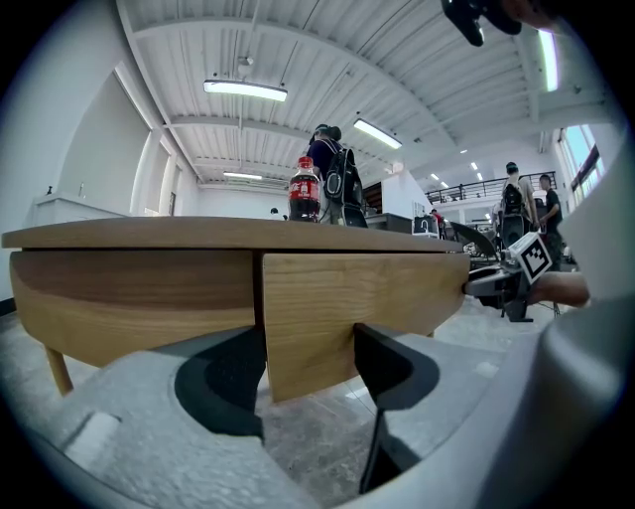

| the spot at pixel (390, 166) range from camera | 383 cm |
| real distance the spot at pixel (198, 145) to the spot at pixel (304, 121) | 274 cm |
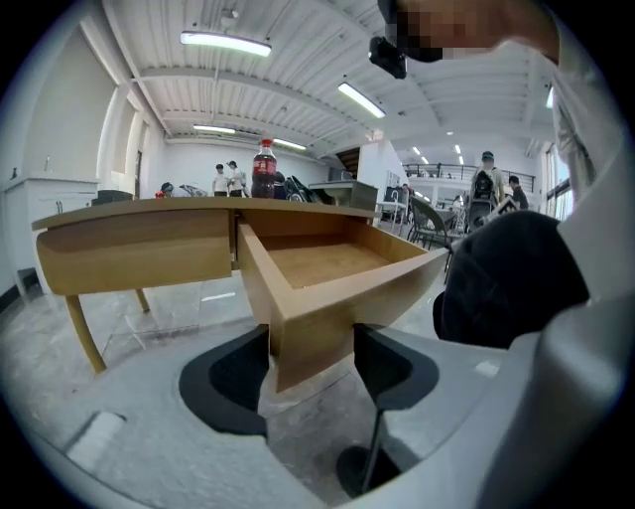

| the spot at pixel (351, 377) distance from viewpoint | 36 cm |
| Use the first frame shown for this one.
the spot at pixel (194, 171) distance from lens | 377 cm |
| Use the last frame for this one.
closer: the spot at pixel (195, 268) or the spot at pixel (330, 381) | the spot at pixel (195, 268) |
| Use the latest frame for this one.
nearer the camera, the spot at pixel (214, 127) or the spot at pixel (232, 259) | the spot at pixel (232, 259) |
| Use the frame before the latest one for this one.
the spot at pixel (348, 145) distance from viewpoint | 319 cm |
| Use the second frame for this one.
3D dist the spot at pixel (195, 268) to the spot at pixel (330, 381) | 44 cm |
